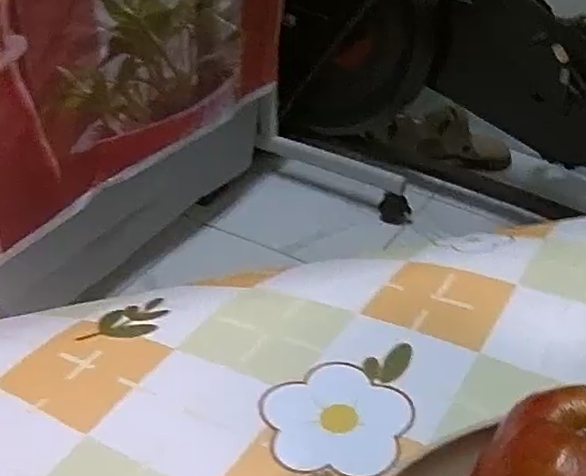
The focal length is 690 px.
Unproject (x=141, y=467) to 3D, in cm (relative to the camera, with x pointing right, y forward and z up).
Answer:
(-5.4, 22.8, -7.9)

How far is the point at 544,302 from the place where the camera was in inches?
11.80

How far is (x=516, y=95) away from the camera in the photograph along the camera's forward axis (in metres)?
1.10

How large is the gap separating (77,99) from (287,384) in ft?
2.23

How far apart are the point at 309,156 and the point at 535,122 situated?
0.40 m

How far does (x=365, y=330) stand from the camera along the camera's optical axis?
0.938 ft

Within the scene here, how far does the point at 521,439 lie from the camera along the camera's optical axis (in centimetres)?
17.0

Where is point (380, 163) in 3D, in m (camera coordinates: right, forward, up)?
(0.159, 1.265, 0.140)

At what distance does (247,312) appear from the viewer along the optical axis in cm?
29.7

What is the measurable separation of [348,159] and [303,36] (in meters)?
0.24

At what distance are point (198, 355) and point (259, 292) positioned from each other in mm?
50

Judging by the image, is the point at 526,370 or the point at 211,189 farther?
the point at 211,189

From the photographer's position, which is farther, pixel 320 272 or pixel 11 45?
pixel 11 45

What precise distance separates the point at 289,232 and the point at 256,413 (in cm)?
93.1

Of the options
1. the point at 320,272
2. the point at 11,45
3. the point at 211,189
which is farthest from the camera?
the point at 211,189

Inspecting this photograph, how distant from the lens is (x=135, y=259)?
1107mm

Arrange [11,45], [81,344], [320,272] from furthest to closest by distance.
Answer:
[11,45] → [320,272] → [81,344]

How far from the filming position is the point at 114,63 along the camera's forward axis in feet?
2.85

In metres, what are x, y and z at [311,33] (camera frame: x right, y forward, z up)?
(0.030, 1.203, 0.371)

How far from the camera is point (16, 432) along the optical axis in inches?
9.46

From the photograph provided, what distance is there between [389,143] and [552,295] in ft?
3.46

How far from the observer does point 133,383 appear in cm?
26.2
